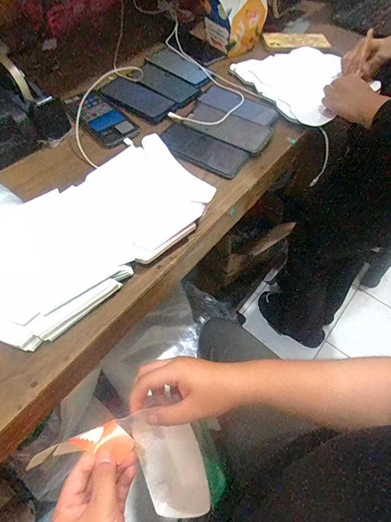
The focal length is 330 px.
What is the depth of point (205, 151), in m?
0.593
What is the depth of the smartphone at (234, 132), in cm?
63.2
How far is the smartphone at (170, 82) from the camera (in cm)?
69.2
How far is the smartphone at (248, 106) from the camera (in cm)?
67.6
